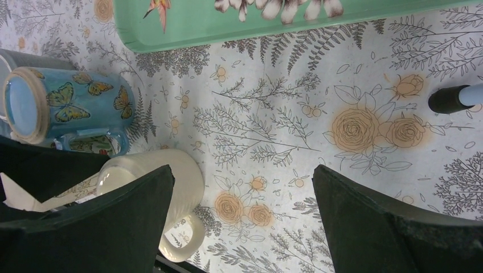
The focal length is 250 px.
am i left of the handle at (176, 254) no
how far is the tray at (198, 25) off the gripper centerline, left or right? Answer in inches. 2.0 inches left
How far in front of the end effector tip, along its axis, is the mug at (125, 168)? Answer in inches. 2.2 inches
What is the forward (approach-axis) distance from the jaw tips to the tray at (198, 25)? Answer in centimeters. 19.6 centimeters
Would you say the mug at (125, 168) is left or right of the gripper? left
